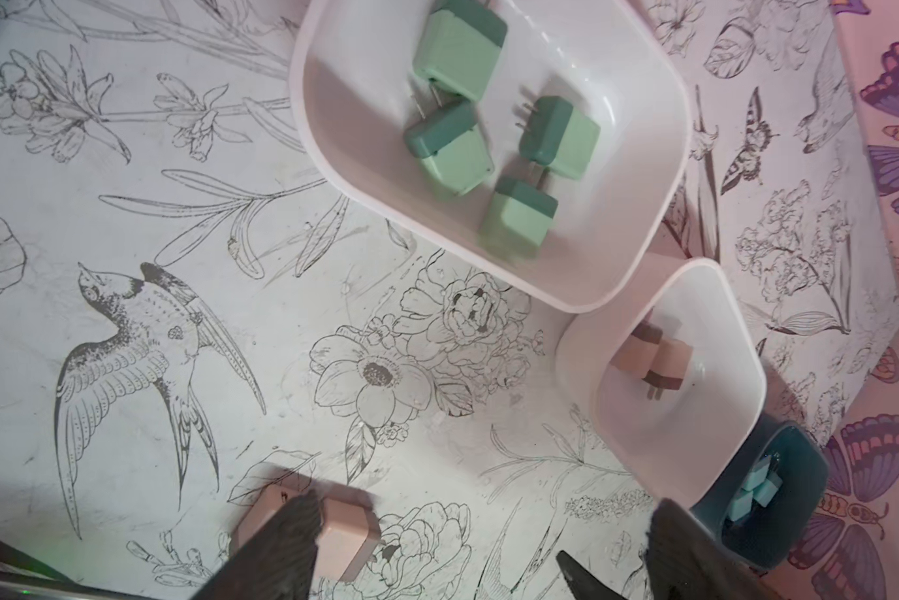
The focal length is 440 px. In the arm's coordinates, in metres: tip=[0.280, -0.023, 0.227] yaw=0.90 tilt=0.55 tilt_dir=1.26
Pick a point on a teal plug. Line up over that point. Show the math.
Teal plug: at (465, 30)
Spot straight below the gripper: (315, 272)
Error right in the picture ≈ 0.088 m
Error up in the picture ≈ 0.130 m
Picture right, in the arm's axes = (cos(yaw), sin(yaw)) = (cos(0.90), sin(0.90)) = (0.622, 0.783)
Picture up, in the arm's axes = (-sin(yaw), cos(yaw)) = (-0.783, 0.622)
Move = error right * picture right + error up * picture up = 0.088 * (0.622, 0.783) + 0.130 * (-0.783, 0.622) = (-0.047, 0.150) m
Goal = tip + move = (0.280, -0.023) + (-0.047, 0.150) = (0.233, 0.127) m
Length of the move = sqrt((-0.047)^2 + 0.150^2) = 0.157 m
Lined up before moving (within 0.02 m)? 0.157 >= 0.02, so no
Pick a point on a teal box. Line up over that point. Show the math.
Teal box: at (443, 142)
Spot straight below the gripper: (315, 272)
Error right in the picture ≈ 0.075 m
Error up in the picture ≈ 0.073 m
Picture right, in the arm's axes = (cos(yaw), sin(yaw)) = (cos(0.90), sin(0.90)) = (0.622, 0.783)
Picture up, in the arm's axes = (-sin(yaw), cos(yaw)) = (-0.783, 0.622)
Move = error right * picture right + error up * picture up = 0.075 * (0.622, 0.783) + 0.073 * (-0.783, 0.622) = (-0.011, 0.104) m
Goal = tip + move = (0.280, -0.023) + (-0.011, 0.104) = (0.269, 0.081) m
Length of the move = sqrt((-0.011)^2 + 0.104^2) = 0.105 m
Lined up before moving (within 0.02 m)? 0.105 >= 0.02, so no
